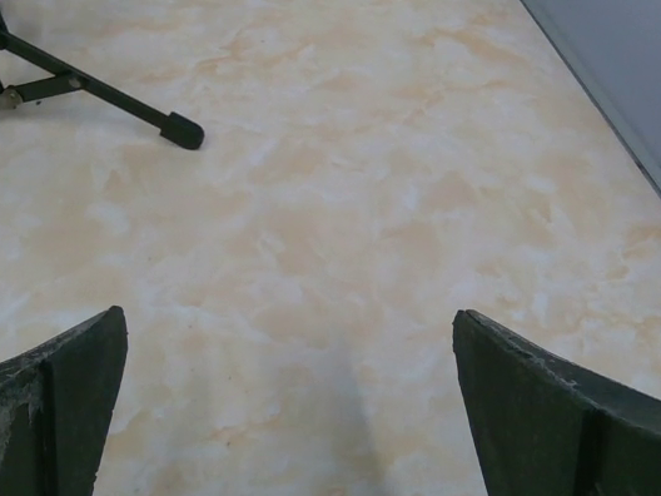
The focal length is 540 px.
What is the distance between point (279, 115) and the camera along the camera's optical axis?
0.314 metres

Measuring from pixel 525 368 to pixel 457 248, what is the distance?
0.560ft

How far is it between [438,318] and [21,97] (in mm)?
238

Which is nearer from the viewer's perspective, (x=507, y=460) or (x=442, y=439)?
(x=507, y=460)

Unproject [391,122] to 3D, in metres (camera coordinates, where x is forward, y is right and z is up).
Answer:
(0.322, 0.035, 0.074)

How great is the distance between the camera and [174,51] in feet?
1.109

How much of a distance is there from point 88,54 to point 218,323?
0.678 ft

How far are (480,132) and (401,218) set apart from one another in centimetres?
8.9

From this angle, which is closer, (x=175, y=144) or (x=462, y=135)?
(x=175, y=144)

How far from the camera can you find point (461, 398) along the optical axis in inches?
8.90

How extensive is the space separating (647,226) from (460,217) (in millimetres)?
104

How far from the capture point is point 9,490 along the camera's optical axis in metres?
0.085

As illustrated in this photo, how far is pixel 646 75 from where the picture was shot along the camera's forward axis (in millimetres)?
400

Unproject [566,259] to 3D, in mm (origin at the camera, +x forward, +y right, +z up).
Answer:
(277, 118, -6)

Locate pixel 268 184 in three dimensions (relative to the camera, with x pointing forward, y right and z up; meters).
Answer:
(0.282, -0.033, 0.033)

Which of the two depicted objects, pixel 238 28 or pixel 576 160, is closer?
pixel 576 160

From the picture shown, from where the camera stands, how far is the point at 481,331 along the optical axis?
0.130m

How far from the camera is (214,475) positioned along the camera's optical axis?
0.645ft

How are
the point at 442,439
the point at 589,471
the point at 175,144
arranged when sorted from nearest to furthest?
the point at 589,471, the point at 442,439, the point at 175,144

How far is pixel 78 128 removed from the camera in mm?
290

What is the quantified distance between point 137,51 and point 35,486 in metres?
0.300

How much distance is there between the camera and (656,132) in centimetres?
39.2

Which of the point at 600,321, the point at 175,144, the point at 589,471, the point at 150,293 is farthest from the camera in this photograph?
the point at 175,144
